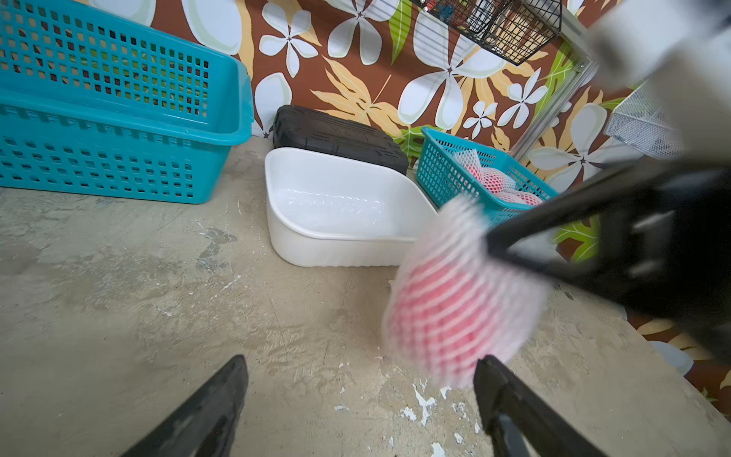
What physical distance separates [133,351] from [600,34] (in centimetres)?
33.3

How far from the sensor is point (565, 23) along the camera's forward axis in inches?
21.75

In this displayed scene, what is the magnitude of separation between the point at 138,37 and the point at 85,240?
28.4 cm

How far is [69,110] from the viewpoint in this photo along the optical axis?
18.6 centimetres

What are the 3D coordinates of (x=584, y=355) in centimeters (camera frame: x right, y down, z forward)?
(34.0, 18.8, 39.4)

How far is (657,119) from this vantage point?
0.528 m

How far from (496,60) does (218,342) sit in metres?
0.719

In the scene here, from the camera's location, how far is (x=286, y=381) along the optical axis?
21.3cm

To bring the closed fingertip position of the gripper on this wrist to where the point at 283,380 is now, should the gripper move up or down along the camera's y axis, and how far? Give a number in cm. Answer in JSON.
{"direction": "down", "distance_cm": 7.0}

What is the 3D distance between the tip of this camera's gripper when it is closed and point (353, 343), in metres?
0.176

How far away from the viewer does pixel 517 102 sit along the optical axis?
690 mm

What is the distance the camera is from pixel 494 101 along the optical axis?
66.1 centimetres

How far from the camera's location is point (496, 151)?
708mm

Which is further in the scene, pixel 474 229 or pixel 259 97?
pixel 259 97

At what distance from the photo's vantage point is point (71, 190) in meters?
0.248

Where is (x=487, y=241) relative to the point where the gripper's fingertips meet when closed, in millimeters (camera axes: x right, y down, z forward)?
(72, -42, 55)

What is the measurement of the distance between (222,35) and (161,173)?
268mm

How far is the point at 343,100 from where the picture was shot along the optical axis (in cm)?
52.7

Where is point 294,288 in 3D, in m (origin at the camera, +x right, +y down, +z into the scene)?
(-0.075, 0.063, 0.278)

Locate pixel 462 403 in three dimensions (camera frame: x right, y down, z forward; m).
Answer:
(0.101, 0.169, 0.260)

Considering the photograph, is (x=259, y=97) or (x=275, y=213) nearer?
(x=275, y=213)

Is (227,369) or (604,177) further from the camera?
(604,177)

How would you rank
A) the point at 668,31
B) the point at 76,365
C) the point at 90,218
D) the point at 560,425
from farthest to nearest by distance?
the point at 90,218 → the point at 76,365 → the point at 668,31 → the point at 560,425

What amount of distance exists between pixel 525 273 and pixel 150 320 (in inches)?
10.78

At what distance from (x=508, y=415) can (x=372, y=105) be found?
565 mm

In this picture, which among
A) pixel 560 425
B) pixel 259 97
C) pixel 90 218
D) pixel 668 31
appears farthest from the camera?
pixel 259 97

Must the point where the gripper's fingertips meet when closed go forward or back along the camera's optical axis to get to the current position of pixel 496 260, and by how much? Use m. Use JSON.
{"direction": "forward", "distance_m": 0.054}
